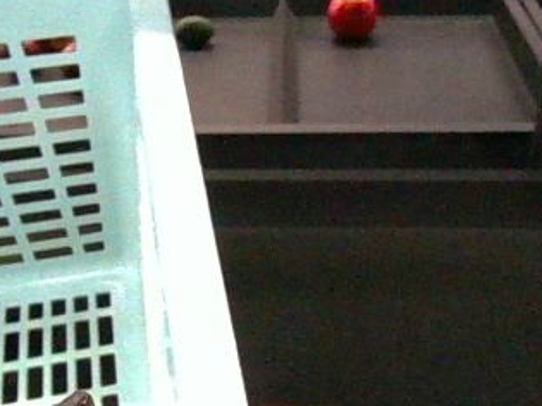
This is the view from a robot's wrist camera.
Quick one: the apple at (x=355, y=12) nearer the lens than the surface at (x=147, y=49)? no
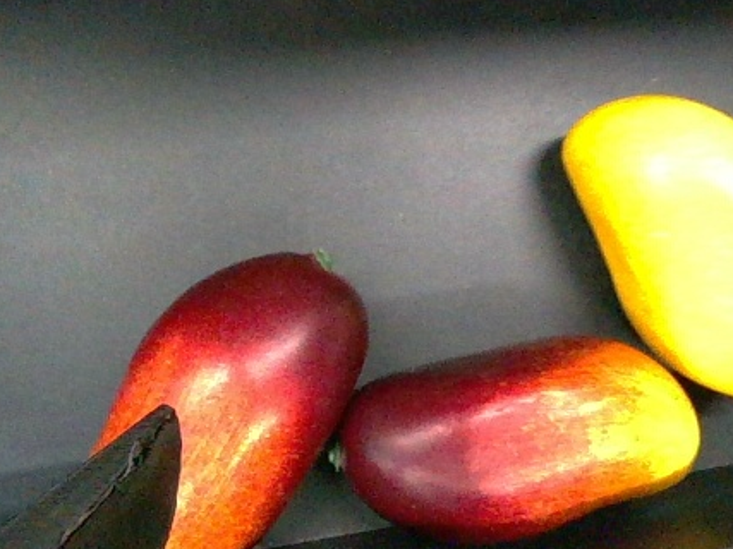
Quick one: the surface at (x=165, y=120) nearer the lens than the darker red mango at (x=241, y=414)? no
